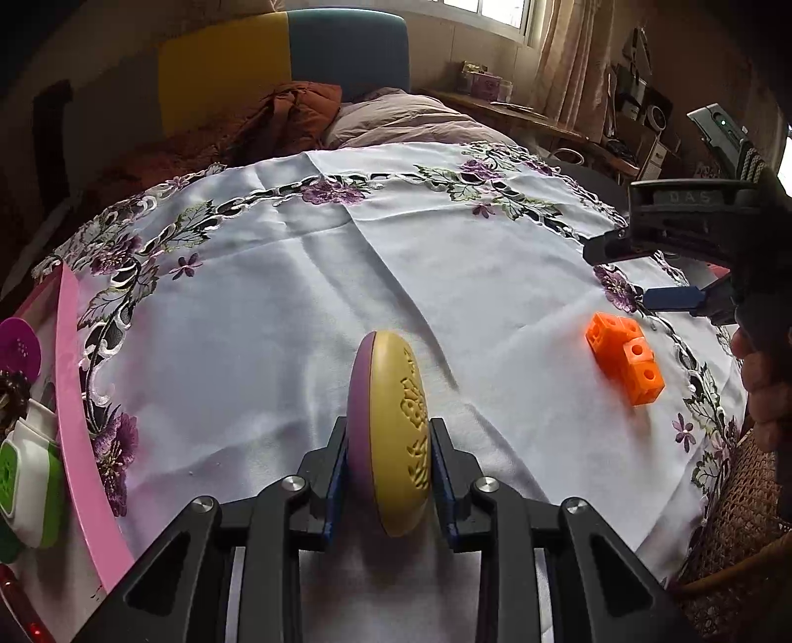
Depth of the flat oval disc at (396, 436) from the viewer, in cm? 8.9 cm
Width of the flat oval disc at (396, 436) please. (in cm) 2.8 cm
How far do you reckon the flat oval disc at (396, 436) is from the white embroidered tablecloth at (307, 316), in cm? 10.2 cm
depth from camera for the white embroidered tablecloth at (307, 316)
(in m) 0.168 m
